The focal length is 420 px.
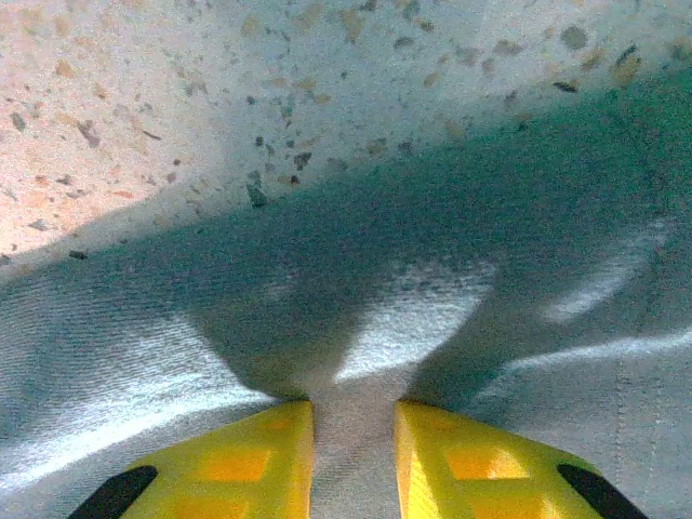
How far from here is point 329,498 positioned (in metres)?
0.11

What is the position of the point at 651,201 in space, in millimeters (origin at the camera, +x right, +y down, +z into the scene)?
(46, -9, 64)

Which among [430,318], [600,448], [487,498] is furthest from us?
[600,448]

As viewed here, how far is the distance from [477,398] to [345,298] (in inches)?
1.52

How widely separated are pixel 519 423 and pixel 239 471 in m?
0.06

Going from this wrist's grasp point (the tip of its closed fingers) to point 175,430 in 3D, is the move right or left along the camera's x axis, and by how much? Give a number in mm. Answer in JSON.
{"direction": "left", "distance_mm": 41}

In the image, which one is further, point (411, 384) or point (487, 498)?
point (411, 384)

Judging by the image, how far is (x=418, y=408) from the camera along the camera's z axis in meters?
0.08

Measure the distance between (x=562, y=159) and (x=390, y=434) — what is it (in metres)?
0.07

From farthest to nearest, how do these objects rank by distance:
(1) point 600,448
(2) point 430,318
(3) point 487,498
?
(1) point 600,448
(2) point 430,318
(3) point 487,498

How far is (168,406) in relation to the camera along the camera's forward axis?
0.303 feet

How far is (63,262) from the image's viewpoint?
0.238ft

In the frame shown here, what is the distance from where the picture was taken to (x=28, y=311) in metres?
0.08

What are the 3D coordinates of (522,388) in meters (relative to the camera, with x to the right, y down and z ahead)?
(0.036, 0.026, 0.087)

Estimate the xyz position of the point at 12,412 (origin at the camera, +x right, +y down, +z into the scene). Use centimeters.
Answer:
(-7.6, 3.4, 9.5)

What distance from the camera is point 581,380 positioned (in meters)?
0.09

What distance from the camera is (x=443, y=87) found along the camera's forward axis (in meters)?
0.06

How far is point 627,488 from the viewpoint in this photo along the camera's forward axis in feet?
0.35

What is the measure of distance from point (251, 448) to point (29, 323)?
0.05 metres

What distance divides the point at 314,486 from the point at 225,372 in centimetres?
4.7

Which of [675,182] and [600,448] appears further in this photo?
[600,448]

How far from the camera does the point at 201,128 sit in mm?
60

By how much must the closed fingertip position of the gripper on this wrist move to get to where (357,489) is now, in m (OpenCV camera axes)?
(0.001, 0.025, 0.018)

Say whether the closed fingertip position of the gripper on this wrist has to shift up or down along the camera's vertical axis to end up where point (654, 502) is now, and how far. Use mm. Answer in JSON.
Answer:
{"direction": "down", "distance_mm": 28}

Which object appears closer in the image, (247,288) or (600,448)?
(247,288)

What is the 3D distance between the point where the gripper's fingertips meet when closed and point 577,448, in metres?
0.05

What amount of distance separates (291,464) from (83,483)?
0.272ft
